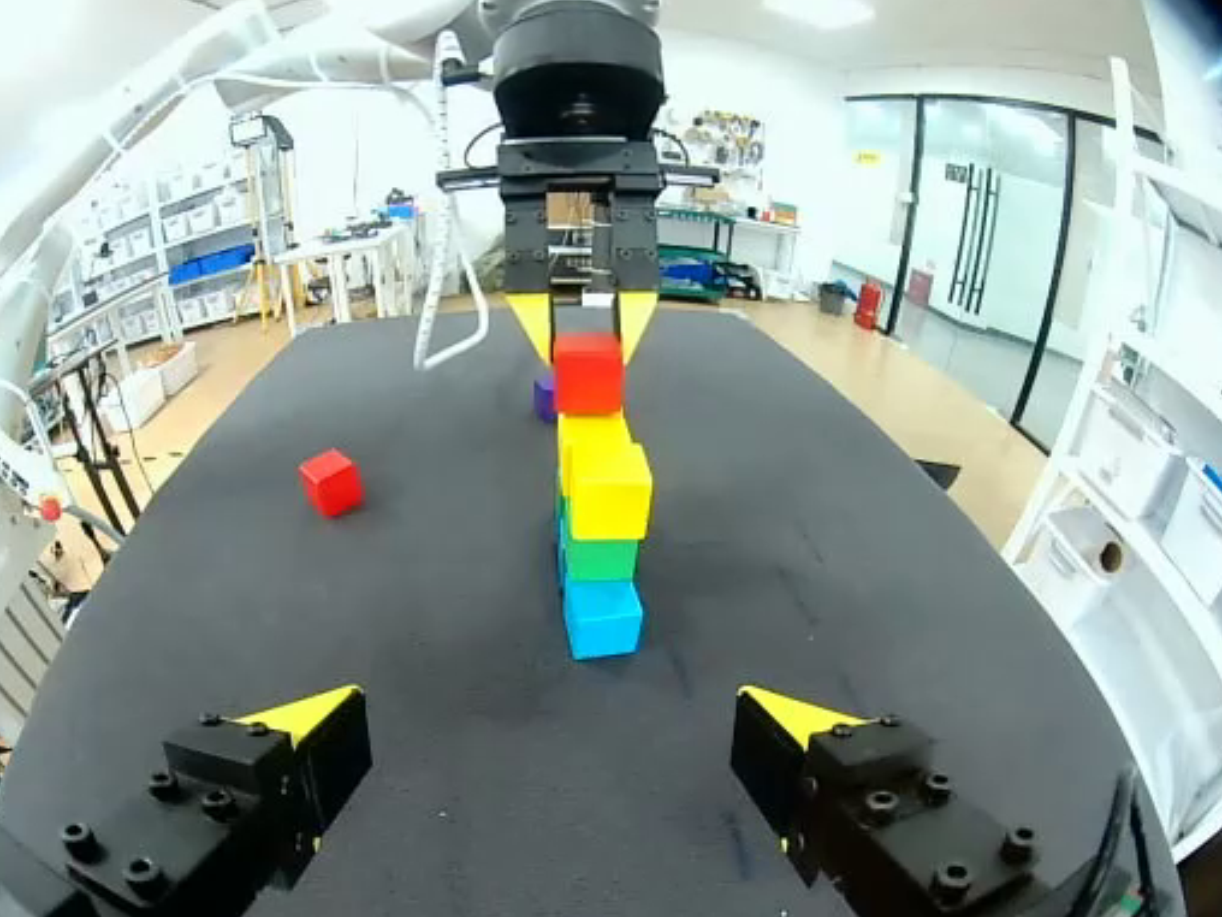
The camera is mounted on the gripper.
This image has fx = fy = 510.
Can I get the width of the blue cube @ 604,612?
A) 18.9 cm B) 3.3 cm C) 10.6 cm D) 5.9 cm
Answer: B)
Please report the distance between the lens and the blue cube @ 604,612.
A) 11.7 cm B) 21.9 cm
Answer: B)
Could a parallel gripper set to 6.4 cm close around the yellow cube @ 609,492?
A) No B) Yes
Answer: B)
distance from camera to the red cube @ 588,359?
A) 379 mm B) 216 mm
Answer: B)
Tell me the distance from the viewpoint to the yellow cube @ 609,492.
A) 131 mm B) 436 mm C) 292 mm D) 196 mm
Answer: D)
